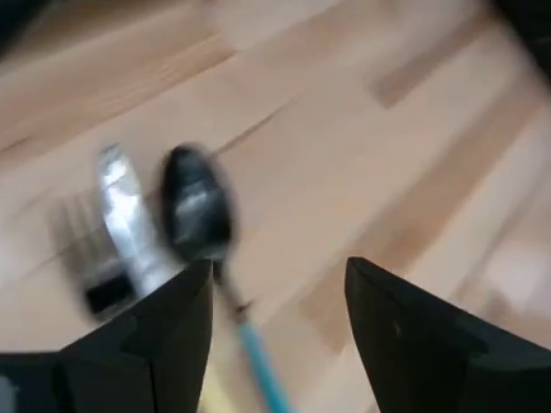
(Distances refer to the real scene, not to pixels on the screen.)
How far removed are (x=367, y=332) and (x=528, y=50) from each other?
44.2 cm

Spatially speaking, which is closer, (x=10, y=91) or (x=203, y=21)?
(x=10, y=91)

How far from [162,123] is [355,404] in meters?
0.19

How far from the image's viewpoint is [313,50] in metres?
0.29

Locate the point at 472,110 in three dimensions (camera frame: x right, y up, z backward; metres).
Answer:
(0.165, 0.081, -0.358)

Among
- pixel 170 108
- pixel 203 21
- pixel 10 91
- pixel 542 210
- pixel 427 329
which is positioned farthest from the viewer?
pixel 542 210

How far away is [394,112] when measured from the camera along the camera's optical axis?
1.024ft

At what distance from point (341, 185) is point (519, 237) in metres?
0.17

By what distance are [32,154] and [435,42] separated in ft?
1.07

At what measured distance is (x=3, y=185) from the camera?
0.18 m

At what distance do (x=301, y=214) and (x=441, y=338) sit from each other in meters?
0.18

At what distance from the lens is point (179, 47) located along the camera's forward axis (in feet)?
0.79

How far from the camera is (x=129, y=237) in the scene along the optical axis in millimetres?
199

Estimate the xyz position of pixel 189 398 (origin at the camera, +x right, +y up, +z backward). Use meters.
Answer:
(-0.016, -0.037, -0.077)

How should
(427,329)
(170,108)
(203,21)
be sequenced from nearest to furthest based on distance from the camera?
(427,329) < (170,108) < (203,21)

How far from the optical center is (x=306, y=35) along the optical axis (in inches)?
11.46

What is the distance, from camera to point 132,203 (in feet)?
0.67

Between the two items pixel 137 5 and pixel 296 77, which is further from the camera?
pixel 296 77

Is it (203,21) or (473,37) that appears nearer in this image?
(203,21)

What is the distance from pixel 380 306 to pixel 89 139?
0.562 ft

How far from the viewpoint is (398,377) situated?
81 millimetres

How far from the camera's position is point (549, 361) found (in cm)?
5.9

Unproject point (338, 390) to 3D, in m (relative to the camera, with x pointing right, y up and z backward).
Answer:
(0.035, -0.102, -0.232)
